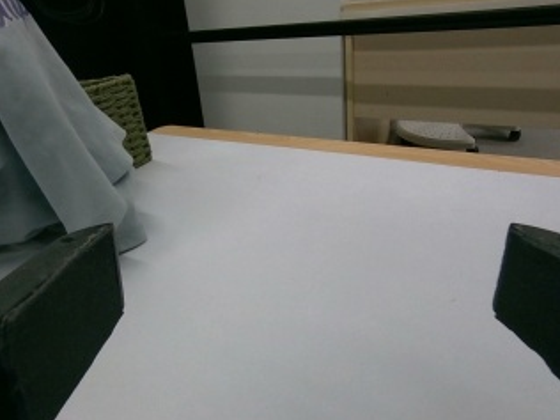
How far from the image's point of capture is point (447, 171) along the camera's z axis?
42.7cm

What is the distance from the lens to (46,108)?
0.931ft

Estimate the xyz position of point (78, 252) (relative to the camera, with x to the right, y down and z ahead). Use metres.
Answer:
(-0.041, 0.009, 0.076)

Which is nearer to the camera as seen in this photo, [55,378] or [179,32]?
[55,378]

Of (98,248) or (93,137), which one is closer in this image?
(98,248)

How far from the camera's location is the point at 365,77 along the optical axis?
150.9 cm

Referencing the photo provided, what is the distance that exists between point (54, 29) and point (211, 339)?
1588 millimetres

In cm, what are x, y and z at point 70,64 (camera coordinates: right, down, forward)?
(-81.2, -56.2, 146.3)

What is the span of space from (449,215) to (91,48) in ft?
5.29

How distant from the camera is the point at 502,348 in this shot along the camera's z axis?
221mm

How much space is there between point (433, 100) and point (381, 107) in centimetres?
19.6

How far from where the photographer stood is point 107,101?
1.541 ft

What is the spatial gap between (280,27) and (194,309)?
1.17 m

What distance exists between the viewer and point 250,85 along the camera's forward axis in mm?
1749

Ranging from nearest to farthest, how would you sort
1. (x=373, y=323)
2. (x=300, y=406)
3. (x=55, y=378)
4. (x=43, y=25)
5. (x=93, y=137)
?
(x=55, y=378) < (x=300, y=406) < (x=373, y=323) < (x=93, y=137) < (x=43, y=25)

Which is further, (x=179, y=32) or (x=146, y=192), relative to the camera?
(x=179, y=32)

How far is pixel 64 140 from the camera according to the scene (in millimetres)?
292

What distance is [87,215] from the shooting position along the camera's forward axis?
0.995ft

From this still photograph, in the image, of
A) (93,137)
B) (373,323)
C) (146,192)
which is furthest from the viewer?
(146,192)

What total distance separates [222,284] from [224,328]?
0.05 metres

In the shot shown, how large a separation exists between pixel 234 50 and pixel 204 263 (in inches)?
62.64

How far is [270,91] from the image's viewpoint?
1.72m

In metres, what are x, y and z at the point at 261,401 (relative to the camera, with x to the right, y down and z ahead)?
(-0.010, 0.103, 0.205)
